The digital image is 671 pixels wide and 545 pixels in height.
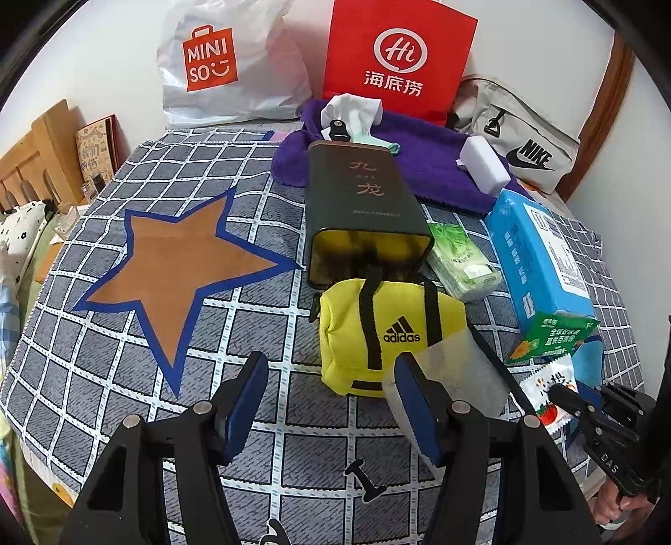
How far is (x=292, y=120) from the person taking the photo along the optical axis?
0.36 metres

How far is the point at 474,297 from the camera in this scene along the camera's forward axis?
185 millimetres

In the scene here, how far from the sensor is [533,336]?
0.15 meters

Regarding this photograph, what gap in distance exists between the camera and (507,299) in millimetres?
213

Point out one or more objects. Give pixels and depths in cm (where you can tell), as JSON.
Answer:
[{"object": "Nike bag", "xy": [524, 143], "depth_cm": 33.1}, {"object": "dark green tin", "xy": [361, 201], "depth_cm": 15.6}, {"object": "grey sponge", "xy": [457, 373], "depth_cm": 14.7}, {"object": "packet", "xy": [550, 377]}, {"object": "small green tissue pack", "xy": [461, 260], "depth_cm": 20.0}, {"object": "purple towel", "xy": [424, 172]}]

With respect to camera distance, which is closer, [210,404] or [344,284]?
[210,404]

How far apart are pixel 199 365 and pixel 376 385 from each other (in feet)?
0.36

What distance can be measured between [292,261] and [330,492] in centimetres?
16.4

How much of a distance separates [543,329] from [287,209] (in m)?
0.25

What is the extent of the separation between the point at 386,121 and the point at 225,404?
442mm

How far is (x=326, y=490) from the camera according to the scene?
0.382 ft

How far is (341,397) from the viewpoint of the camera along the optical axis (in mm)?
149

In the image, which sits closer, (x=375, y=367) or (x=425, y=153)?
(x=375, y=367)

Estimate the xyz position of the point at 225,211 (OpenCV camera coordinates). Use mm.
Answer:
(-99, -74, 218)

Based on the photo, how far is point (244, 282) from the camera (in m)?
0.18

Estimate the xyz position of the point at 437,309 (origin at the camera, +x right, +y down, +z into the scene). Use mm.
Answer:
(73, 12, 166)

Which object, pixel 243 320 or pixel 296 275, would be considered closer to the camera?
pixel 243 320

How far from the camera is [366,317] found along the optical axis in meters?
0.16
